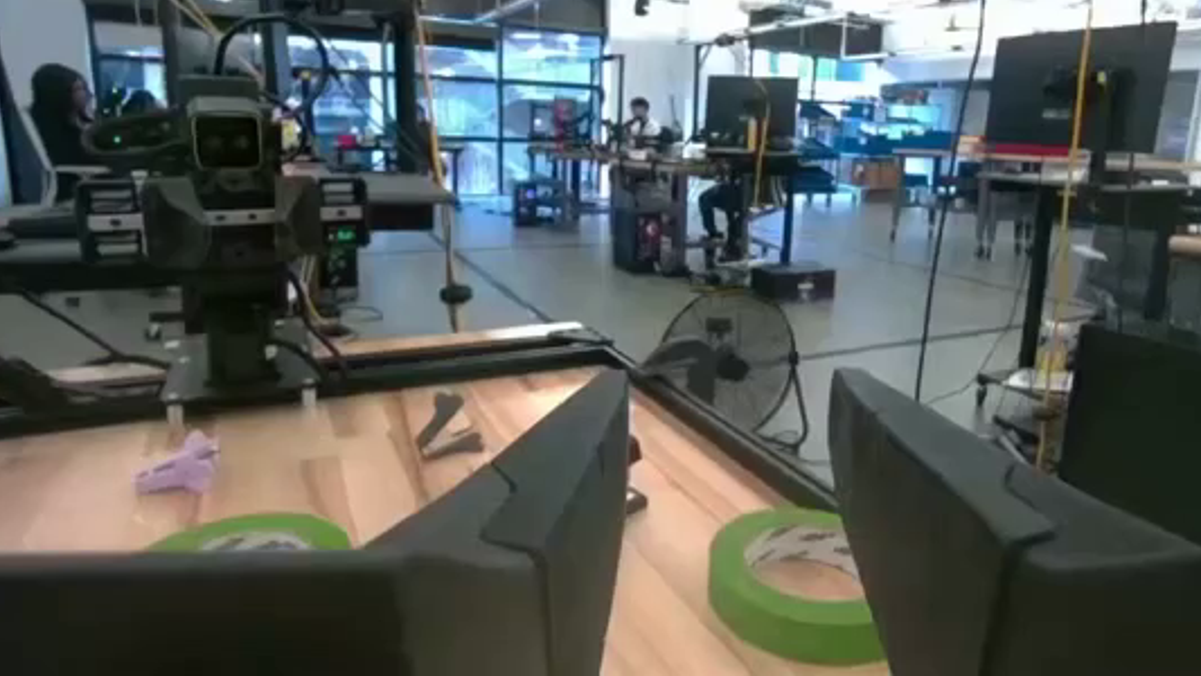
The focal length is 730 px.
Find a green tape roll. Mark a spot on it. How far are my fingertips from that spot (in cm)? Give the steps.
Where the fingertips would meet: at (735, 399), depth ≈ 10.9 cm
Green tape roll: at (262, 530), depth ≈ 43.7 cm
Ahead = object depth − fingertip depth = 43.7 − 10.9 = 32.8 cm
Right of the fingertips ≈ -25.2 cm
Down from the fingertips ≈ 13.6 cm
Distance = √(ahead² + right² + down²) = √(32.8² + (-25.2)² + 13.6²) = 43.5 cm
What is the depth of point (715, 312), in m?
2.646
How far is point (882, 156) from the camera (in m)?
5.638
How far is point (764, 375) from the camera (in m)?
2.669
